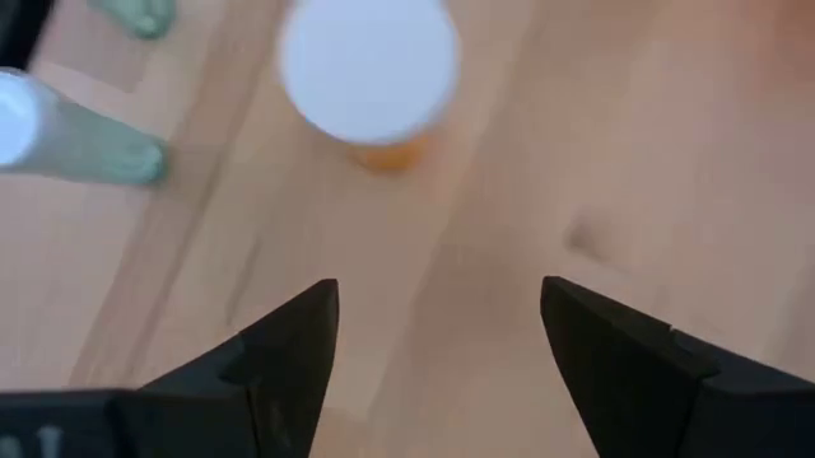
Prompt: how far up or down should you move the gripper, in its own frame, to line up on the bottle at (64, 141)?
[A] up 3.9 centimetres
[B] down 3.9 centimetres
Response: A

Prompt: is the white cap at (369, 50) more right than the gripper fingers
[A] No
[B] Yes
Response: A

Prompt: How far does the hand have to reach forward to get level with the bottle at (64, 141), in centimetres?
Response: 2.1 centimetres.

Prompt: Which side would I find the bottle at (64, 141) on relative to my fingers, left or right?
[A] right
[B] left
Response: B

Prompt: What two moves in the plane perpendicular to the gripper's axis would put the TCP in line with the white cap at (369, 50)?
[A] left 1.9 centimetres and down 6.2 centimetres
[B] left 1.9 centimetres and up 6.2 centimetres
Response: B

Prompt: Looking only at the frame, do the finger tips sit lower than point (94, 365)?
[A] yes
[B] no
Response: B

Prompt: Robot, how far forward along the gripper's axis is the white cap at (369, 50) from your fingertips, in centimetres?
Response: 1.3 centimetres.

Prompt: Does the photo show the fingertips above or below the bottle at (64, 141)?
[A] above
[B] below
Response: B

